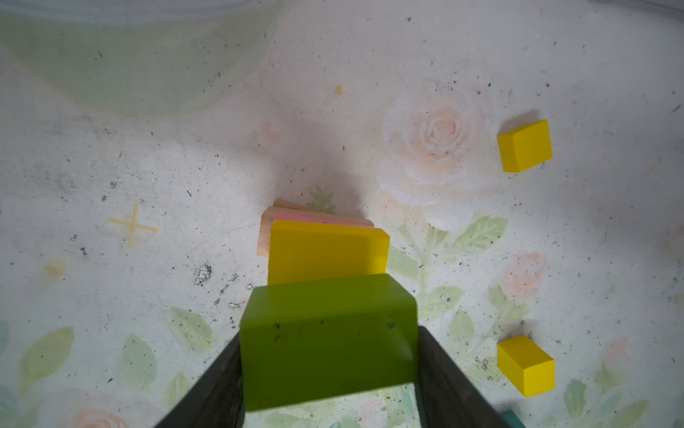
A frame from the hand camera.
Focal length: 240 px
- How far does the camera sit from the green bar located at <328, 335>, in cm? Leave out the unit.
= 7.9
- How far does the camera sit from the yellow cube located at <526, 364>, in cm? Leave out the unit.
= 21.2
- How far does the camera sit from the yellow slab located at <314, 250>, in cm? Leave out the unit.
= 11.8
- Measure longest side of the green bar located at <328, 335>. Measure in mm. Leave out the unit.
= 60
